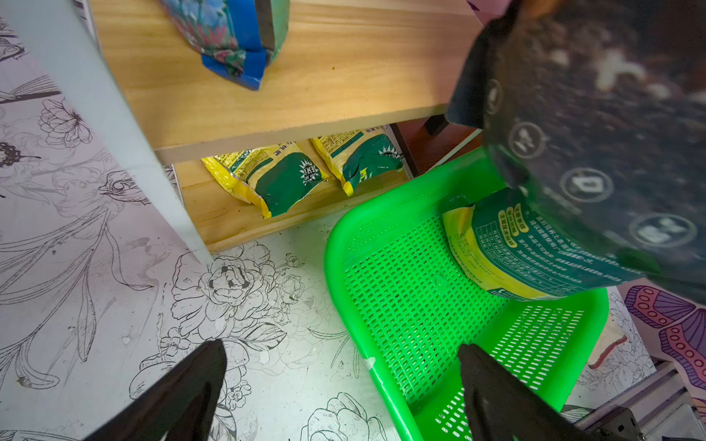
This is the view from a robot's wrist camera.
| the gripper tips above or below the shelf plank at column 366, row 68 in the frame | Below. |
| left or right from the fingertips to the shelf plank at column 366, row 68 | Right. |
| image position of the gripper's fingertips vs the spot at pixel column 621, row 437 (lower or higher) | Higher. |
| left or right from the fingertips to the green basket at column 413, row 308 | Right. |
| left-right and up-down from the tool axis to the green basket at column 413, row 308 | Right by 0.098 m, then down by 0.170 m. |
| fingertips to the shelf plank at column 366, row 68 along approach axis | 0.117 m. |
